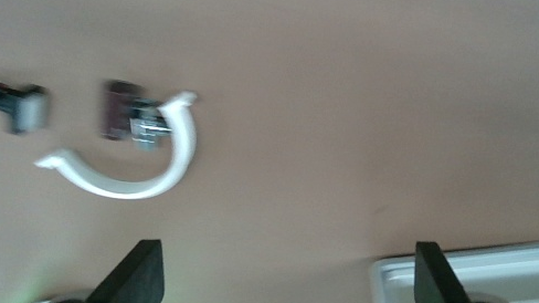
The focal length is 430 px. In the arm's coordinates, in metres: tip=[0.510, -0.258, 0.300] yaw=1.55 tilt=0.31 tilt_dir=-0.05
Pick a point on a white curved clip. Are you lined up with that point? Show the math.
White curved clip: pixel (131, 190)
Spot straight below the gripper: (308, 48)
Gap right in the picture ≈ -0.214 m
Gap up in the picture ≈ -0.168 m
Picture right, in the arm's axes = (cos(yaw), sin(yaw)) = (cos(1.55), sin(1.55)) = (0.021, 1.000)
Picture up, in the arm's axes = (-sin(yaw), cos(yaw)) = (-1.000, 0.021)
Move = gap right × picture right + gap up × picture up = -0.214 × (0.021, 1.000) + (-0.168) × (-1.000, 0.021) = (0.164, -0.218) m
Target = tip + move = (0.510, -0.258) + (0.164, -0.218) = (0.674, -0.476) m
Distance to move = √(0.164² + (-0.218)²) = 0.273 m
Lined up (within 0.02 m)? 0.273 ≥ 0.02, so no
